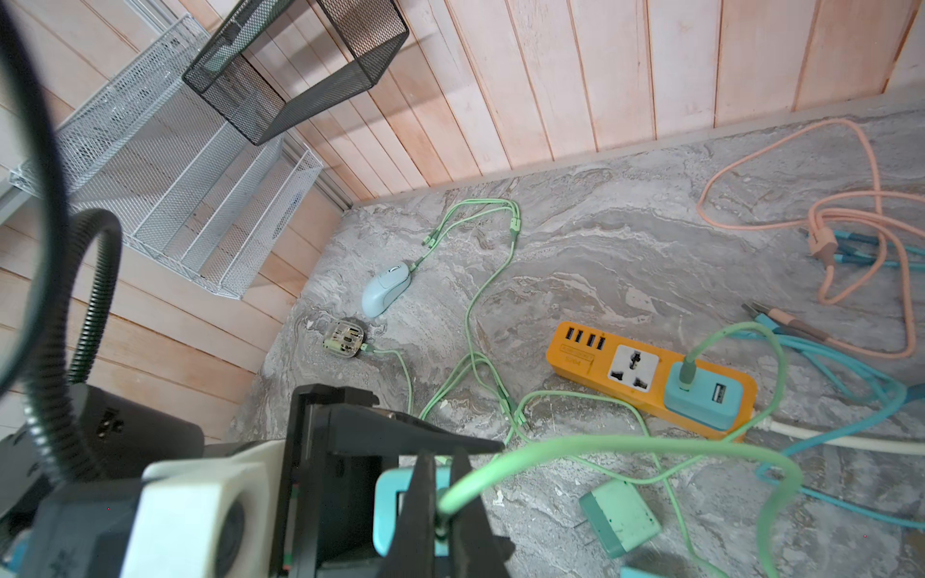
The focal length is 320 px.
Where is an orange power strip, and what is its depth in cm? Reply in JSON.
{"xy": [583, 352], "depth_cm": 32.7}
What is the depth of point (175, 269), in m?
0.561
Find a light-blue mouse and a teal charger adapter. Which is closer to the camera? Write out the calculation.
Light-blue mouse: at (387, 285), depth ≈ 55.3 cm
Teal charger adapter: at (708, 402), depth ≈ 24.2 cm
Depths: 24.2 < 55.3
Closer: teal charger adapter
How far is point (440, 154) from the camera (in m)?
0.654
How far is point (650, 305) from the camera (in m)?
0.345
